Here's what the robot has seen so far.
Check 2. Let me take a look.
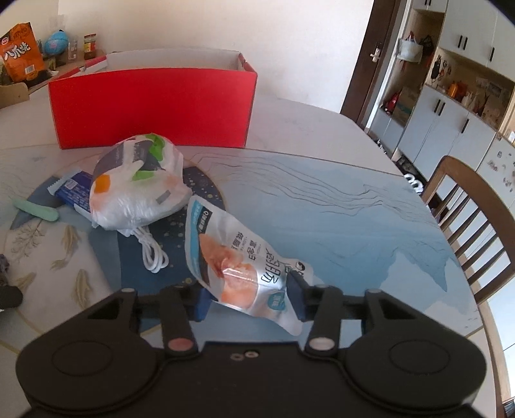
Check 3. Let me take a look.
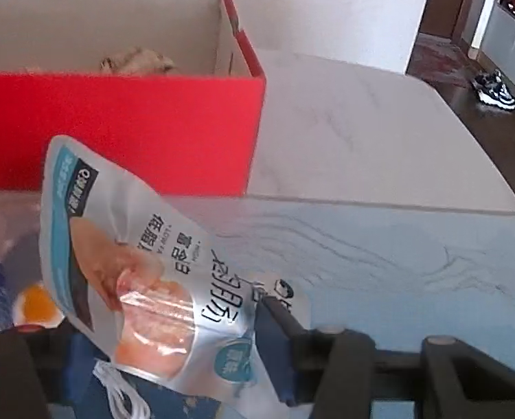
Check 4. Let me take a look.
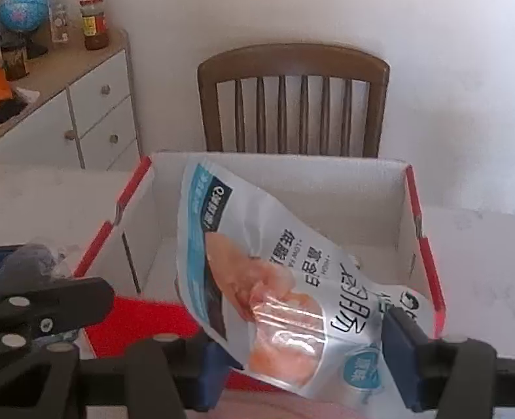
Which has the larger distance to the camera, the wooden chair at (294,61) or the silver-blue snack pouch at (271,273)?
The wooden chair, by depth.
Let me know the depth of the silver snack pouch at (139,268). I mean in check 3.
12.2 cm from the camera.
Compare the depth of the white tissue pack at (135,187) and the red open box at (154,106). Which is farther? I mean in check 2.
The red open box, I'd say.
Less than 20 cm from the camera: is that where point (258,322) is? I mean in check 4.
Yes
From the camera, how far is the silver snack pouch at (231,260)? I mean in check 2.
I'd say 12.3 cm.
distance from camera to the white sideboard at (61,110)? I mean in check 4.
The depth is 97.0 cm.
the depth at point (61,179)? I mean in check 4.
About 68.3 cm.
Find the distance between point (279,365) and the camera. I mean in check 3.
10.8 cm or so.
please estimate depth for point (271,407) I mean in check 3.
Close to 13.1 cm.
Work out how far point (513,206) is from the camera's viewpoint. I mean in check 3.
Its depth is about 46.9 cm.
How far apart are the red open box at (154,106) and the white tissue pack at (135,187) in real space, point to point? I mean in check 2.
Roughly 14.3 cm.
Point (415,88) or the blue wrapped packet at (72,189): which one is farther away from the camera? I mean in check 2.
I'd go with point (415,88).
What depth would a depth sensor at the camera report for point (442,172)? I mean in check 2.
Its depth is about 57.4 cm.
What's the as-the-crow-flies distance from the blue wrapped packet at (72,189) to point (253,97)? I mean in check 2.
About 22.5 cm.
